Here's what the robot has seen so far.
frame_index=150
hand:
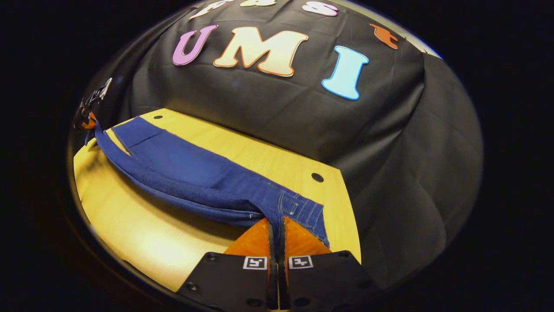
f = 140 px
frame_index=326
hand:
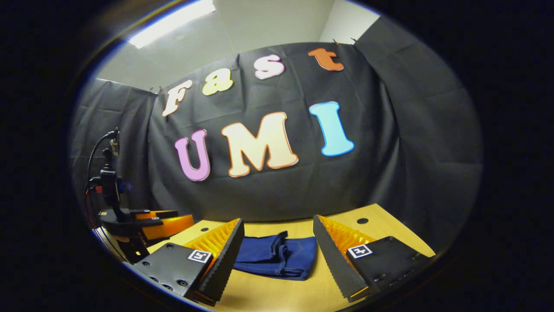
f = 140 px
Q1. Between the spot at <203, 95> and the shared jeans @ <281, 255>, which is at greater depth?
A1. the spot at <203, 95>

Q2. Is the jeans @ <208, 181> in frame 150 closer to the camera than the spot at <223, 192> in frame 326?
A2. yes

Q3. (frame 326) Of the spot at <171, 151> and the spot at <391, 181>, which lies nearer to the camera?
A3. the spot at <391, 181>

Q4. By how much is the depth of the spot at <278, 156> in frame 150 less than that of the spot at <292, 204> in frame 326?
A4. 5.2 inches

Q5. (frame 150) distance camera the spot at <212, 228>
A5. 8.0 inches

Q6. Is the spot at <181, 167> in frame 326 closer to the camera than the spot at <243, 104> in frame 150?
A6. no

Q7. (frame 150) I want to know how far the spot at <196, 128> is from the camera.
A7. 21.1 inches

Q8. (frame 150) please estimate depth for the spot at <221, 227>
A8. 8.4 inches

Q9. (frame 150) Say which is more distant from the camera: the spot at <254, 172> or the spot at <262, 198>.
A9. the spot at <254, 172>

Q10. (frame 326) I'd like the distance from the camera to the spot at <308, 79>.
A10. 27.4 inches

